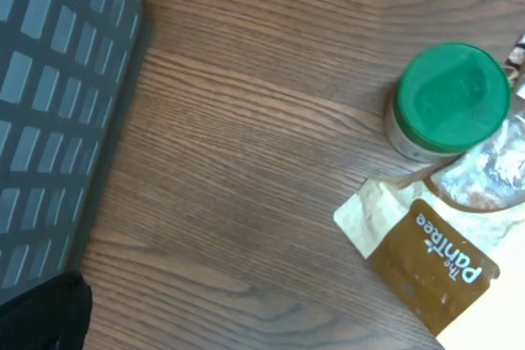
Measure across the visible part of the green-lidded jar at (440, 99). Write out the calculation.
True size: about 5.9 cm
Opposite edges: (408, 67), (481, 140)
Size in pixels = sqrt((481 - 408)^2 + (140 - 67)^2) = 103 px
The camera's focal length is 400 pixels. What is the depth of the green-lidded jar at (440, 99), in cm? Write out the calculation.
Depth = focal length * true size / size in pixels = 400 * 5.9 / 103 = 22.9 cm
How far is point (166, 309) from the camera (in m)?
0.327
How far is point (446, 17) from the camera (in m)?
0.328
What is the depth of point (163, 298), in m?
0.328
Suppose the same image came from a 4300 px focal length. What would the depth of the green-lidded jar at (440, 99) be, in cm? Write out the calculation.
Depth = focal length * true size / size in pixels = 4300 * 5.9 / 103 = 246.3 cm
